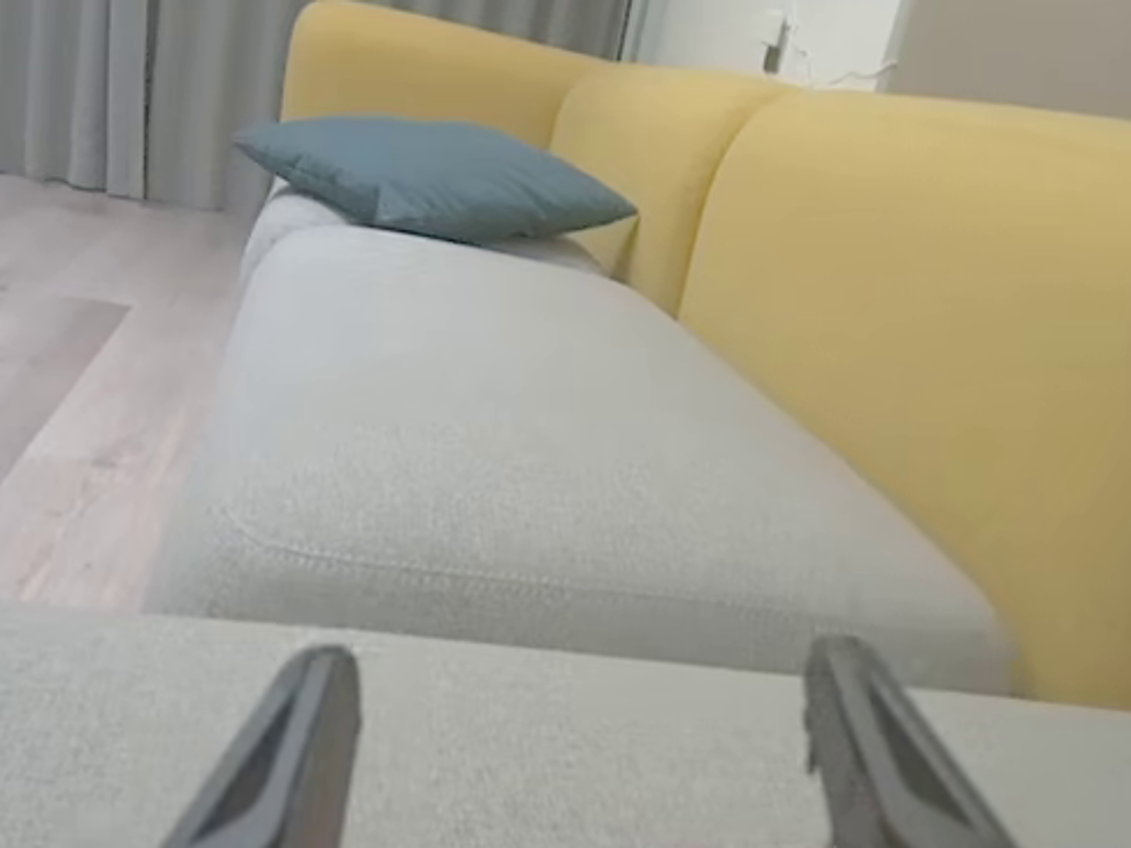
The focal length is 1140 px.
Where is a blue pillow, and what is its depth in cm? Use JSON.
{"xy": [423, 177], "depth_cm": 166.0}
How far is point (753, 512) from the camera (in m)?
0.786
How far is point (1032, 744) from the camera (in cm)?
50.5
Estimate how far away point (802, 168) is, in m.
1.353
